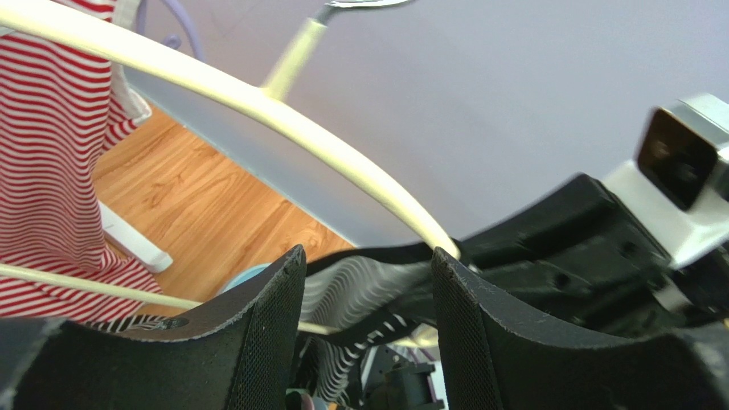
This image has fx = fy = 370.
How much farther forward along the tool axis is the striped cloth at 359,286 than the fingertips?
About 1.5 cm
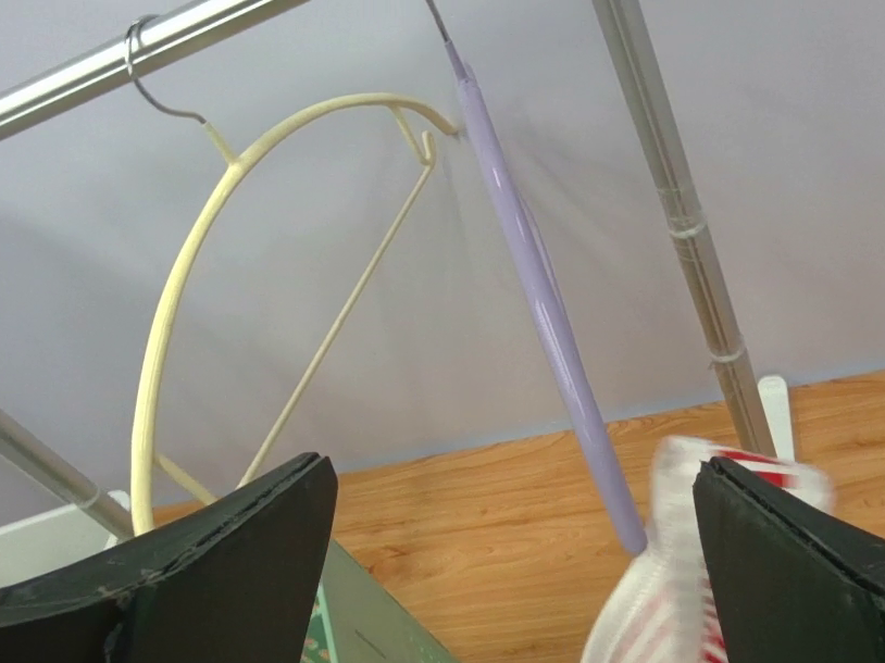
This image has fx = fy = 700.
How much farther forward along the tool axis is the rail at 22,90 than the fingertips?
About 26.4 cm
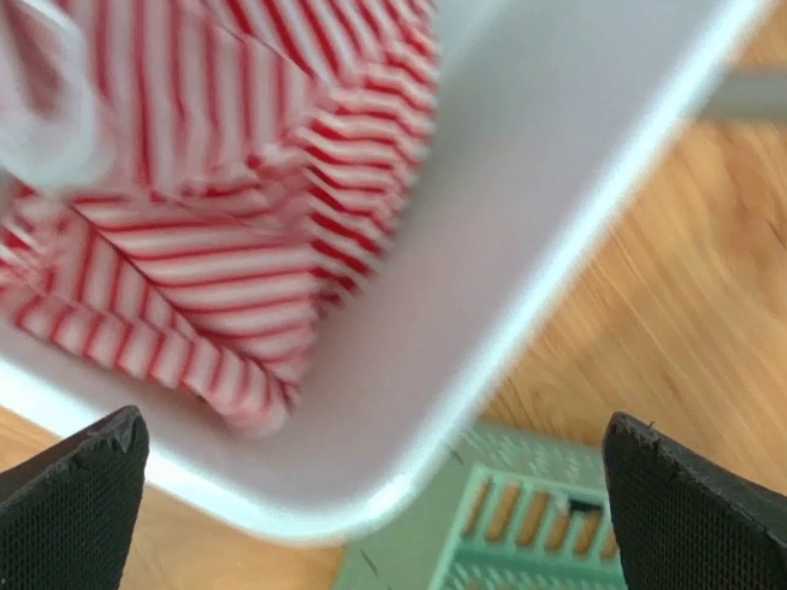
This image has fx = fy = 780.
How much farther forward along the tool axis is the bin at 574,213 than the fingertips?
About 10.9 cm
